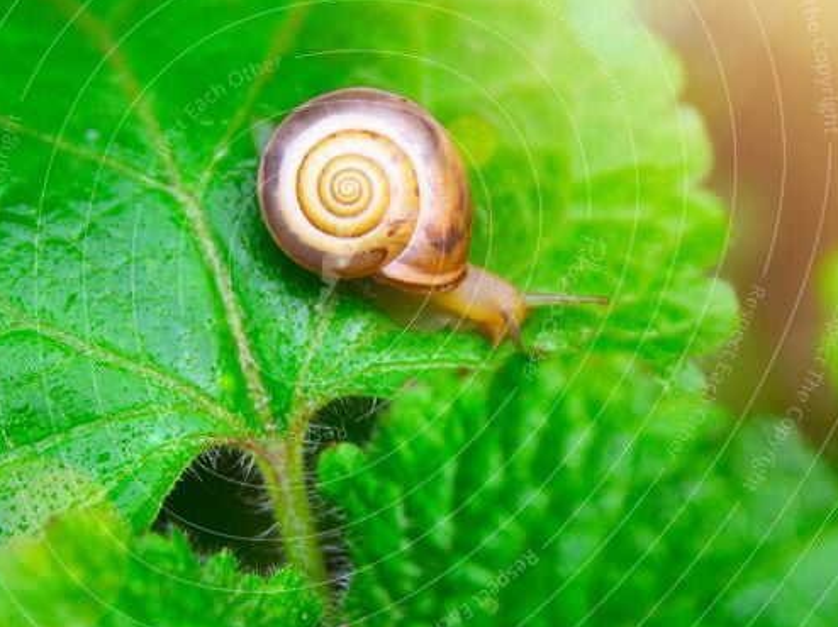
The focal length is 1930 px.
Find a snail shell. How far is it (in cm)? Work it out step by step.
Location: (368, 192)
Edge pixels: (275, 131), (467, 256)
Span in pixels = sqrt((467 - 275)**2 + (256 - 131)**2) = 229 px
Actual span ~ 1.4 cm
Distance from the camera = focal length * actual span / span in pixels = 1930 * 1.4 / 229 = 11.8 cm
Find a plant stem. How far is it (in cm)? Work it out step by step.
Location: (294, 507)
Edge pixels: (275, 438), (328, 604)
Span in pixels = sqrt((328 - 275)**2 + (604 - 438)**2) = 174 px
Actual span ~ 1.1 cm
Distance from the camera = focal length * actual span / span in pixels = 1930 * 1.1 / 174 = 12.2 cm
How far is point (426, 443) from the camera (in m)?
0.12
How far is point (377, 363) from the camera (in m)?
0.12
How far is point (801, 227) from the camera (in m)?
0.14
